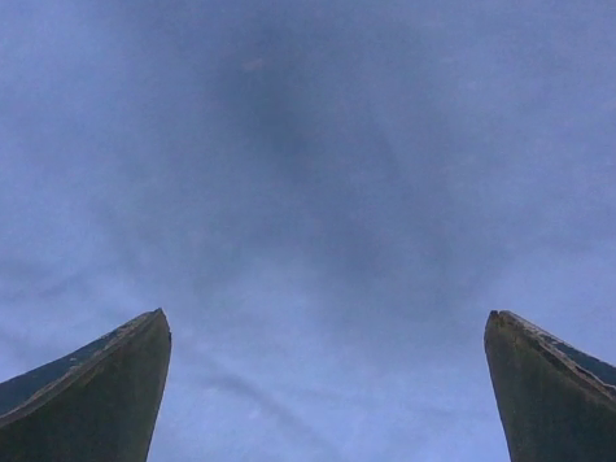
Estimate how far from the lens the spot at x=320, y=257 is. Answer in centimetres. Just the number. 17.2
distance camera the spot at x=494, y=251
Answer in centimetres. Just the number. 17.2
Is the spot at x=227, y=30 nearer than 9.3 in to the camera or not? Yep
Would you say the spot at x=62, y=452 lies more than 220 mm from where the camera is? Nope
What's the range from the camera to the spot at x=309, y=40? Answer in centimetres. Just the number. 15.8
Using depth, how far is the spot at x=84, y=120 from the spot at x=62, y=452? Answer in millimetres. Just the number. 102
